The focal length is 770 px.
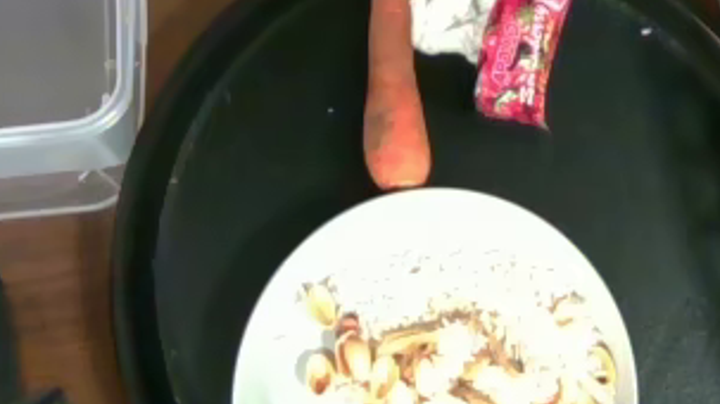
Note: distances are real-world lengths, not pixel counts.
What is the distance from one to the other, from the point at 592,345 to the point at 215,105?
0.219 meters

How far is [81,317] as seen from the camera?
36.1cm

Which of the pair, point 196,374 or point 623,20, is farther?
point 623,20

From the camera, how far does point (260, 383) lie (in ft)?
1.159

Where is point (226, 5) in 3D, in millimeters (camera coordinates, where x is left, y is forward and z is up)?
(63, 377, 95)

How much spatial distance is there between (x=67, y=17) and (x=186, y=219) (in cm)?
11.2

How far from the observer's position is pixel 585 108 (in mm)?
411

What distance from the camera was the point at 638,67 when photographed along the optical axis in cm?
42.0

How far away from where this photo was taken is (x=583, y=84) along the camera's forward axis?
414 millimetres

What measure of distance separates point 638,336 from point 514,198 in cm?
9.6

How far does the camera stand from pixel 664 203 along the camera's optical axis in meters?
0.406

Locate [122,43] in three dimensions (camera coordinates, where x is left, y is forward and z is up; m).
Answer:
(0.086, 0.295, 0.059)

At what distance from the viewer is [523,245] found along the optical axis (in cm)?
37.2

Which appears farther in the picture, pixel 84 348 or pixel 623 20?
pixel 623 20

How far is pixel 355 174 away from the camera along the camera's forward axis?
387 millimetres

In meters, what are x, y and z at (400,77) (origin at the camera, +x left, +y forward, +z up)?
(-0.020, 0.374, 0.061)

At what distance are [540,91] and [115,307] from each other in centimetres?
22.5

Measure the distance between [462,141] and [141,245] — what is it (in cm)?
16.2

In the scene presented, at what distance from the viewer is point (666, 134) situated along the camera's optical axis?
41.4 centimetres

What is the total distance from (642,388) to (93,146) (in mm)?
282

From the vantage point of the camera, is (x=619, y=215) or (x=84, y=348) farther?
(x=619, y=215)
